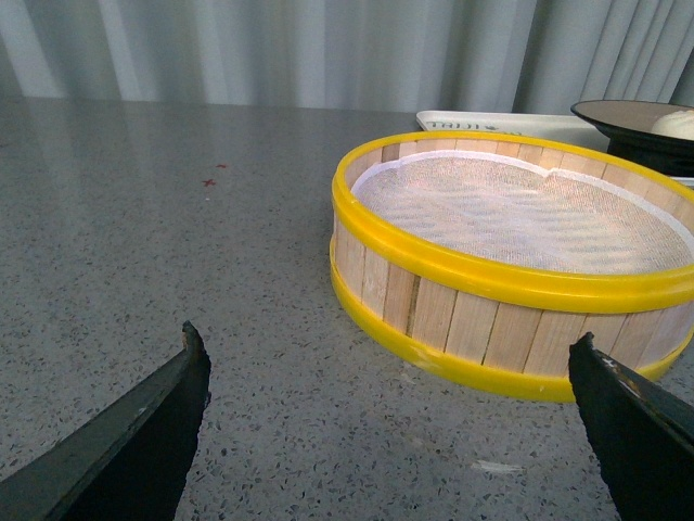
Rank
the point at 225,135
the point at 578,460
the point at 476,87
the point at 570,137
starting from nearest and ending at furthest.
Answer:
the point at 578,460
the point at 225,135
the point at 570,137
the point at 476,87

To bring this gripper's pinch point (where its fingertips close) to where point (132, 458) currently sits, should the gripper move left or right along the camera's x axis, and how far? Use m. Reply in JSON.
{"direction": "left", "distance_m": 0.044}

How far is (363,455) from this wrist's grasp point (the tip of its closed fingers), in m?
0.089

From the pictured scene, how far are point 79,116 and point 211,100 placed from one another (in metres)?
0.192

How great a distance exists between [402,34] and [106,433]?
2.298ft

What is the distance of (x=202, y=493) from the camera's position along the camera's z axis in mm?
157

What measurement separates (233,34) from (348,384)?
62.5cm

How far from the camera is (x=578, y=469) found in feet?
0.562

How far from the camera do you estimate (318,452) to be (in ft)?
0.567

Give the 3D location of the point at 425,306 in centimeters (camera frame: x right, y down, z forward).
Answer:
(3.6, 1.8, 19.7)

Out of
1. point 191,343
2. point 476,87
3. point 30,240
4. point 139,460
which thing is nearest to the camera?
point 139,460

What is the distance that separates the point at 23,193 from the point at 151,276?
0.661 feet

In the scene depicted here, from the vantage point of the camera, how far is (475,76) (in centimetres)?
68.0

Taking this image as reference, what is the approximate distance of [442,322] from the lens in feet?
0.643

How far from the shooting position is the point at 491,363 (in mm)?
195

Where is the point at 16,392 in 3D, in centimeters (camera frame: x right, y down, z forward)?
(-14.7, 5.6, 19.1)

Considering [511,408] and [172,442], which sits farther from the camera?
[511,408]

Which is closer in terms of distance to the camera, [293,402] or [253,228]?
[293,402]

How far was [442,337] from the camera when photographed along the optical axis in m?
0.199

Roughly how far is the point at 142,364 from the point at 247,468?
0.081m

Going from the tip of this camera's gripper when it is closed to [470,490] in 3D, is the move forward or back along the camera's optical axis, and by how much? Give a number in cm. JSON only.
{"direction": "forward", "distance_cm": 6.1}

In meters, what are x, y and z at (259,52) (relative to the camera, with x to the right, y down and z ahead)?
(-0.137, -0.337, 0.678)

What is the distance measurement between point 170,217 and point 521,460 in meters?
0.297

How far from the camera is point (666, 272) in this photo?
179 mm

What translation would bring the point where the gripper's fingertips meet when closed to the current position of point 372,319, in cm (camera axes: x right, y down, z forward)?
(0.5, 0.6, 12.3)

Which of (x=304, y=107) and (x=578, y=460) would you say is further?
(x=304, y=107)

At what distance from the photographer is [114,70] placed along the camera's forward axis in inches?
26.69
